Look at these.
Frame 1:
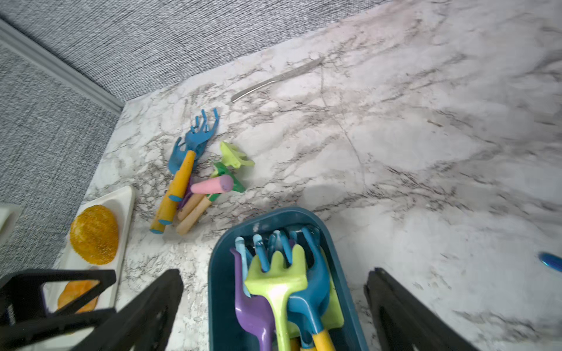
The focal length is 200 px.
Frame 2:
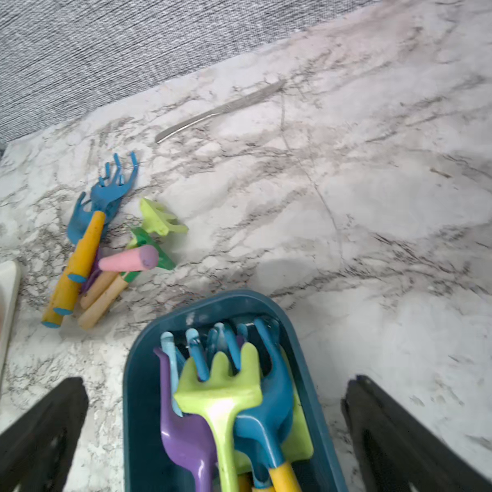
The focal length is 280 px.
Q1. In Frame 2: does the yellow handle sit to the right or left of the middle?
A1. left

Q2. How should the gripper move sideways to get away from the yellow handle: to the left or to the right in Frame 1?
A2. right

